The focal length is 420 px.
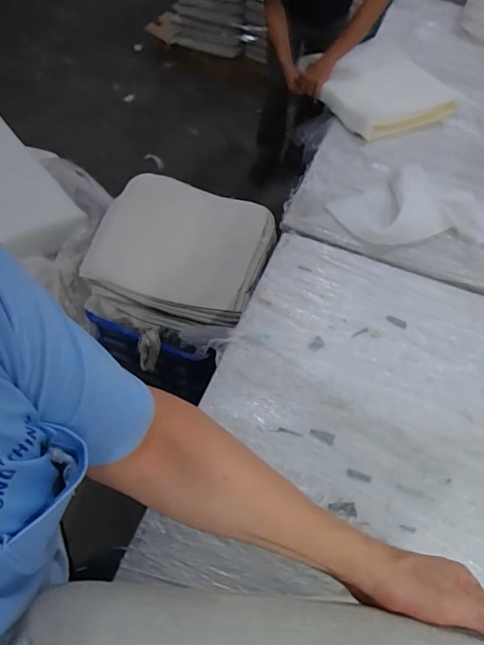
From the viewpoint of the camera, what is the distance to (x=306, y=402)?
90.1 cm

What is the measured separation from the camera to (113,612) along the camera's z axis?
1.031 ft

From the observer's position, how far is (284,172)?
2118 millimetres

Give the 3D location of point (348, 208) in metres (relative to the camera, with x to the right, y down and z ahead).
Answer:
(0.316, -0.339, 1.251)

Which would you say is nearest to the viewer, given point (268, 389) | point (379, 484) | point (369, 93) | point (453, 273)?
point (379, 484)

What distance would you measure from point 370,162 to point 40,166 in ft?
3.849

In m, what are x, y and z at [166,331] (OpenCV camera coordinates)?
(-0.234, 0.027, 1.311)

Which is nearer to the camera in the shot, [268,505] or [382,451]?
[268,505]

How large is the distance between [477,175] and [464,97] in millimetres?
444

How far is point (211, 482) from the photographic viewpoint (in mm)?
378

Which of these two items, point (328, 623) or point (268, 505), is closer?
point (328, 623)

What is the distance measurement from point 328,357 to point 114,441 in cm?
71.3

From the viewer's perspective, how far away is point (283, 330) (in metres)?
1.012

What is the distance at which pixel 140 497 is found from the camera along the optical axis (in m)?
0.381

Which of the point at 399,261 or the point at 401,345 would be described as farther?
the point at 399,261

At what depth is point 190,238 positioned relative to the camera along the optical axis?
135.6cm

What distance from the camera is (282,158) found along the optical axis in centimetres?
211.9

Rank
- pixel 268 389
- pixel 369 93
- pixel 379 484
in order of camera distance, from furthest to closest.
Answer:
pixel 369 93, pixel 268 389, pixel 379 484

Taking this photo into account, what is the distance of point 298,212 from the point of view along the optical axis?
1.254m

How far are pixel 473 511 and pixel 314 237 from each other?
75.6 centimetres

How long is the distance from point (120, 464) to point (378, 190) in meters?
1.191

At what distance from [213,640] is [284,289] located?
0.844 m

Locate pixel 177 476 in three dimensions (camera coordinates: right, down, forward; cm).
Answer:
(-5.7, 13.7, 37.4)
